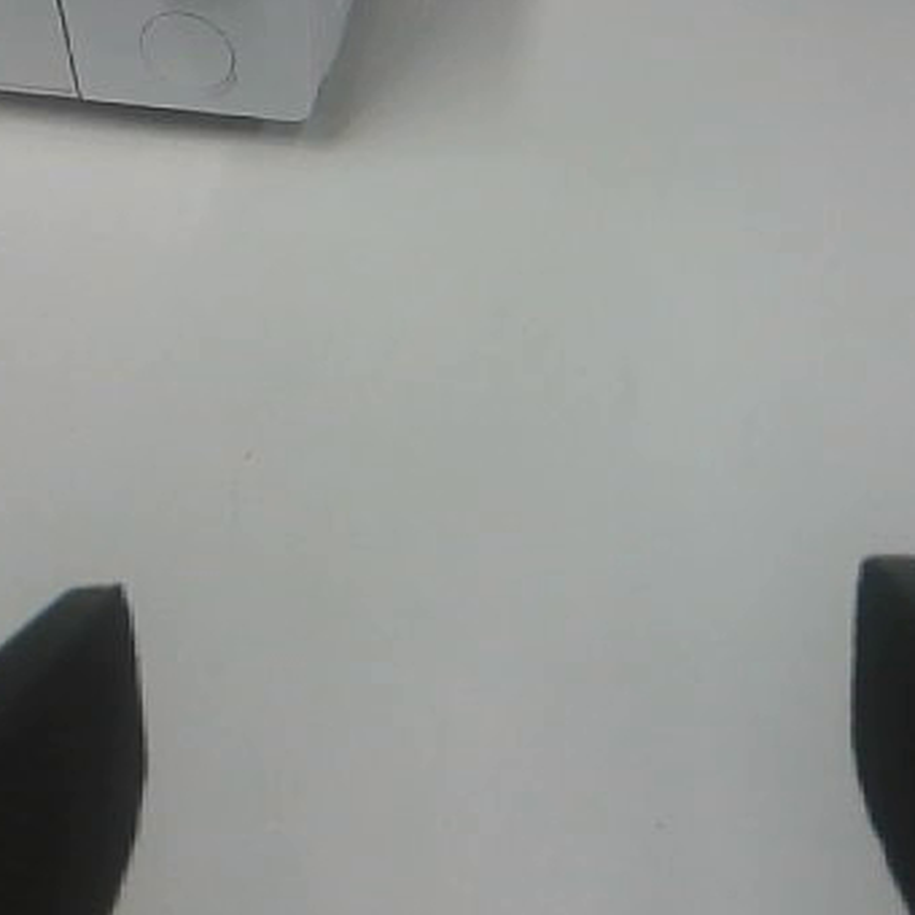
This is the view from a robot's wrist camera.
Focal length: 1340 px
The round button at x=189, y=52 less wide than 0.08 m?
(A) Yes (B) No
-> (A) Yes
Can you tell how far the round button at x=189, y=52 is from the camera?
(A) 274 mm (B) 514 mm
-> (B) 514 mm
